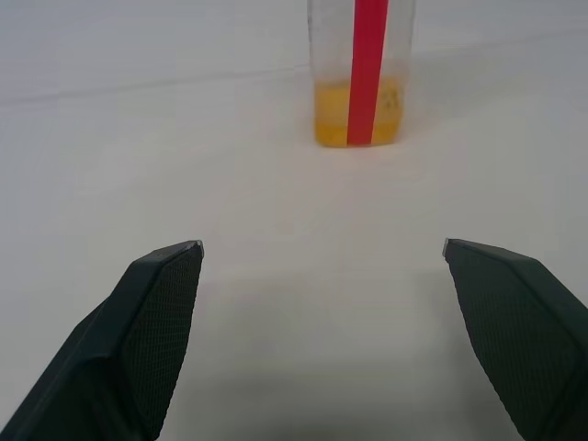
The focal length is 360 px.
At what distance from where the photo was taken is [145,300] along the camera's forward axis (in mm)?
66

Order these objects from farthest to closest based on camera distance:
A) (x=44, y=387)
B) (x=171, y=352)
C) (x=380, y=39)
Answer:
1. (x=380, y=39)
2. (x=171, y=352)
3. (x=44, y=387)

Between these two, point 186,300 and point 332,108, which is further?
point 332,108

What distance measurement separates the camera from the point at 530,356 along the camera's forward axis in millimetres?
67

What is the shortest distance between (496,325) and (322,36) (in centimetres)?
13.5

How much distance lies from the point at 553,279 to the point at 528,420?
27 millimetres

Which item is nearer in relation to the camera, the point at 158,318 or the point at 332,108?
the point at 158,318

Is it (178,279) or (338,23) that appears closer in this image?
(178,279)

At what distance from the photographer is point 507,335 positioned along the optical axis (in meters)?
0.073

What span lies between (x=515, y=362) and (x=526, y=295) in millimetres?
14

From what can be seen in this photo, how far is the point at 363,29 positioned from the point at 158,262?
12.7cm

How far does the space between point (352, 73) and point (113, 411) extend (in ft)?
0.496

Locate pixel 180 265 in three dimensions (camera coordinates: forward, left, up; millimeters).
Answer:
(84, 26, -10)

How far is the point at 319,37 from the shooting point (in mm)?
160

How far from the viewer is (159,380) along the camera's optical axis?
7.0 cm

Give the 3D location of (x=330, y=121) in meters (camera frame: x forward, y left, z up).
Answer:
(0.180, -0.019, 0.049)

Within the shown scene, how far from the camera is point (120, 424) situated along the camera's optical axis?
0.202 feet

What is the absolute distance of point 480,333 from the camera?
0.083 m

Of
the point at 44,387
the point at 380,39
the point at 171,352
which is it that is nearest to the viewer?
the point at 44,387

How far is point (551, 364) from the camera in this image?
0.062 m

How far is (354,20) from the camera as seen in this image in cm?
14.6

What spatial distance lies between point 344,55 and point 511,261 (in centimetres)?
11.7

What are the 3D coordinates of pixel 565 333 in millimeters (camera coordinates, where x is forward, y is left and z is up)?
(59, -46, -19)
